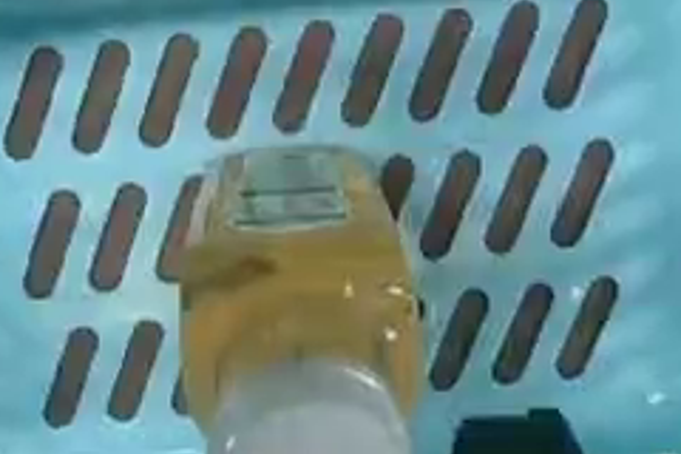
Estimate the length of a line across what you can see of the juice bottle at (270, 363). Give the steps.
Real span ~ 5.7 cm
Edges: (179, 366), (423, 359)
Span in the image = sqrt((423 - 179)**2 + (366 - 359)**2) = 244 px
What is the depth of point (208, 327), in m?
0.254
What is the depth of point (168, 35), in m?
0.350
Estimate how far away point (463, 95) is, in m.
0.356
